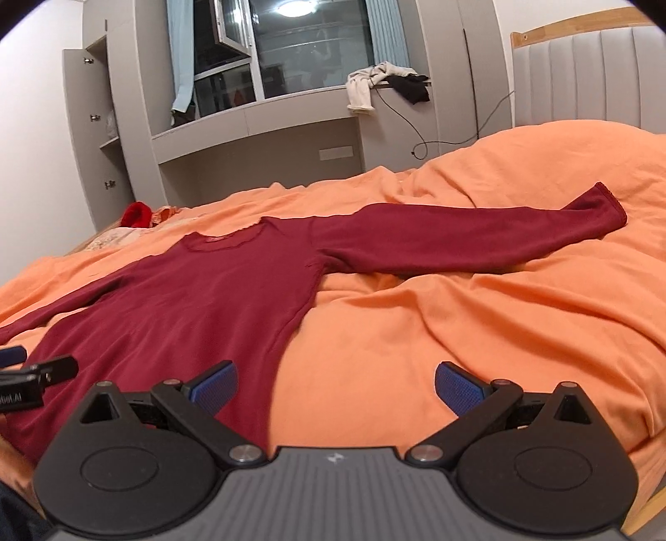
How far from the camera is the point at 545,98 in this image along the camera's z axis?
861 millimetres

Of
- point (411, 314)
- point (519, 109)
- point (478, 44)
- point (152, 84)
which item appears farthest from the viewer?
point (152, 84)

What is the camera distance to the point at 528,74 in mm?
913

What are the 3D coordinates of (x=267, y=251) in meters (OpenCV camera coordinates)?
(-0.105, -0.055, 0.450)

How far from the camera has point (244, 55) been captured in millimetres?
1835

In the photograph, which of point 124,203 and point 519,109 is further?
point 124,203

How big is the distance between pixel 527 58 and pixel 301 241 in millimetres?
1363

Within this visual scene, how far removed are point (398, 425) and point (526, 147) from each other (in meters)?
0.503

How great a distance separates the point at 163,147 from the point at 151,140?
0.372 feet

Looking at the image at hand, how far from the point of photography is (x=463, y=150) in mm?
616

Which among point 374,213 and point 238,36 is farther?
point 238,36

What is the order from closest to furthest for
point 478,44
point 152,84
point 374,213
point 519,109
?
point 374,213 → point 519,109 → point 478,44 → point 152,84

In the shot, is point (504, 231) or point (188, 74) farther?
point (188, 74)

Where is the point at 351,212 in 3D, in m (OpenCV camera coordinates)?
(0.023, -0.140, 0.556)

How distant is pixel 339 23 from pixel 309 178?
4.779 feet

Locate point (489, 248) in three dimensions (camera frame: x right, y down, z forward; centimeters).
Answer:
(18.4, -4.8, 34.2)

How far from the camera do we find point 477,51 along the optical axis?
134.0 cm

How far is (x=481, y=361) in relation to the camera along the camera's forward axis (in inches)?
8.67

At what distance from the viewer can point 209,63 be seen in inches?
75.83

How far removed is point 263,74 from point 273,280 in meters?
2.521

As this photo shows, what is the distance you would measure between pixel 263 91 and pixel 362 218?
2.309m

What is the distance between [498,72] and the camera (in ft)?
4.564

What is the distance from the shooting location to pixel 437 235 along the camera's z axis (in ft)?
1.245
